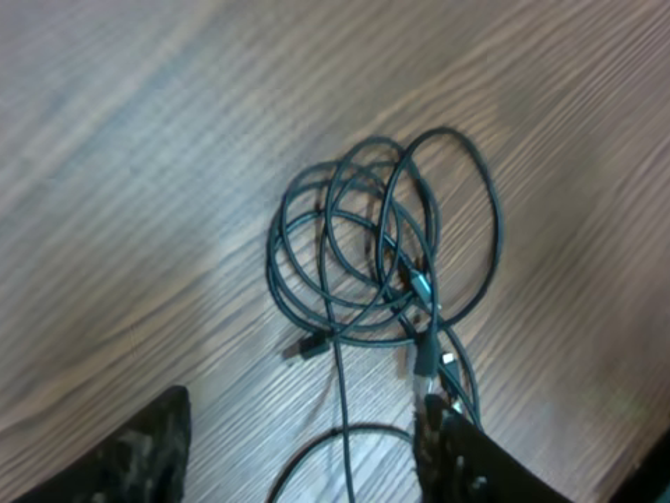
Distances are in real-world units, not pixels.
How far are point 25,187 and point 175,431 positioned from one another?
0.714ft

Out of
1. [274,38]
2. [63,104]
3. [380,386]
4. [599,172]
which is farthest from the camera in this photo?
[599,172]

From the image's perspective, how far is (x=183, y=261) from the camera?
10.45 inches

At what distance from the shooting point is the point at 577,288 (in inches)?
14.55

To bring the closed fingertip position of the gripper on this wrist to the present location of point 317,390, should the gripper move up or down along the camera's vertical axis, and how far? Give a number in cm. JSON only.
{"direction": "down", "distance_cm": 5.7}

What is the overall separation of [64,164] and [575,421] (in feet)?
1.35

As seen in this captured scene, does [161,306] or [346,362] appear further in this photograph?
[346,362]

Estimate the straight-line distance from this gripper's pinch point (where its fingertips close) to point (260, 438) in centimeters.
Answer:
21.1

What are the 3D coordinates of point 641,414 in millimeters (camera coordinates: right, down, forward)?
(260, 138, 397)

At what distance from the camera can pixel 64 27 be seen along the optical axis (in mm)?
240

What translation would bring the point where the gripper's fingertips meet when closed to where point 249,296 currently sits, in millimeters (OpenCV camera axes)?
(-47, -6, 184)

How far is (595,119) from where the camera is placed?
1.218ft

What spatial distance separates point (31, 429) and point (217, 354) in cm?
10.8

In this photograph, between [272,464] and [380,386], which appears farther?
[380,386]

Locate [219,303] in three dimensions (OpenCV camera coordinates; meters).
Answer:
(-0.070, 0.032, 0.273)

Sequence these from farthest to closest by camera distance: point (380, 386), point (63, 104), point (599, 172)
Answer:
point (599, 172)
point (380, 386)
point (63, 104)

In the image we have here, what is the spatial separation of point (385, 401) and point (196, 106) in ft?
0.75

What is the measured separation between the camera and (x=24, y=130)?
0.23 m

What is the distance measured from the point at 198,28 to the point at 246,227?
121 millimetres

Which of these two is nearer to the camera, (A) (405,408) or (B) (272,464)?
(B) (272,464)

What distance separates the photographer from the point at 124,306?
0.26 meters

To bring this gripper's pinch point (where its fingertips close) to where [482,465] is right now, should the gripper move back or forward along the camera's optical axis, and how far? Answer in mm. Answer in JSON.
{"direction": "back", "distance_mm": 30}

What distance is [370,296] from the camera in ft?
1.01

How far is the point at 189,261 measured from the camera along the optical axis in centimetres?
26.6

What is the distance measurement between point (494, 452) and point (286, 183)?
235 millimetres

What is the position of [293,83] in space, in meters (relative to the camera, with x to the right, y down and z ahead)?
(-0.026, -0.106, 0.286)

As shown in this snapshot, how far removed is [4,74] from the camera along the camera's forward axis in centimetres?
23.1
